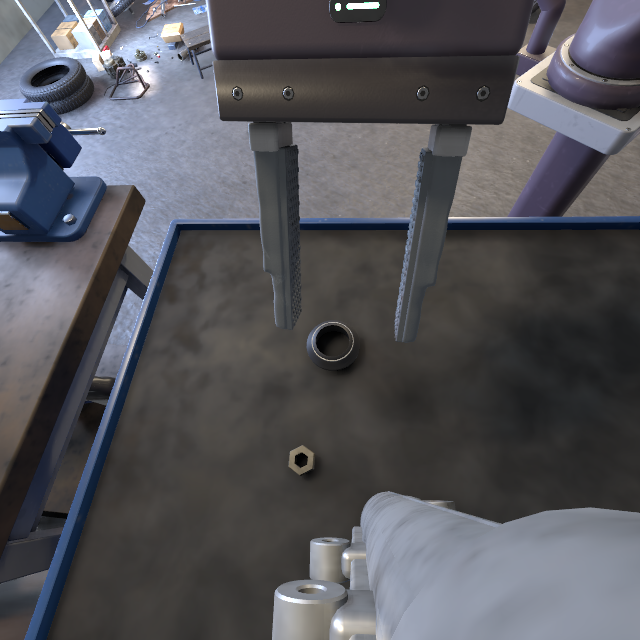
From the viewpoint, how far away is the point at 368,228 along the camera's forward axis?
36.7cm

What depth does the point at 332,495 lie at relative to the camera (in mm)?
257

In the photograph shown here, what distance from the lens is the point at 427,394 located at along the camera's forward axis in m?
0.284

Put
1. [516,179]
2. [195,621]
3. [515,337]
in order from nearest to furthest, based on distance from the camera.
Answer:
[195,621] → [515,337] → [516,179]

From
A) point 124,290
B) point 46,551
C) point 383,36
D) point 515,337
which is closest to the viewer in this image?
point 383,36

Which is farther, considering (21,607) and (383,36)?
(21,607)

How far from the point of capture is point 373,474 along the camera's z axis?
26.1 cm

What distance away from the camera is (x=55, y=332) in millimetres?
443

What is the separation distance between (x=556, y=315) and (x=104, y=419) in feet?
1.370

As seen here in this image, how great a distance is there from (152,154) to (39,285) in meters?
1.868

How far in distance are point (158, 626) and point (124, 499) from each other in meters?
0.091

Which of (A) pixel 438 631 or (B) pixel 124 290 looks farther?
(B) pixel 124 290

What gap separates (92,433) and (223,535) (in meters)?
1.015

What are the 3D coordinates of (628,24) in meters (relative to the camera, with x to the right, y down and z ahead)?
(0.310, -0.297, 0.332)

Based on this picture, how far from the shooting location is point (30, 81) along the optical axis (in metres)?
2.205

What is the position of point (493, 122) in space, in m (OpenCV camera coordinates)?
(0.063, -0.072, 0.121)

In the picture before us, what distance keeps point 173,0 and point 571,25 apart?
3096 mm

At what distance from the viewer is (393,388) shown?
289mm

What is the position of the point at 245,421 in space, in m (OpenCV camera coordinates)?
(-0.065, 0.089, 0.289)

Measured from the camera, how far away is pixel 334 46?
0.117m

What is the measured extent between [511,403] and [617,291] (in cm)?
15.6

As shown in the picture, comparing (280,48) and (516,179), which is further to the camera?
(516,179)

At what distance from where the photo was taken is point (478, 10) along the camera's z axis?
0.347 feet
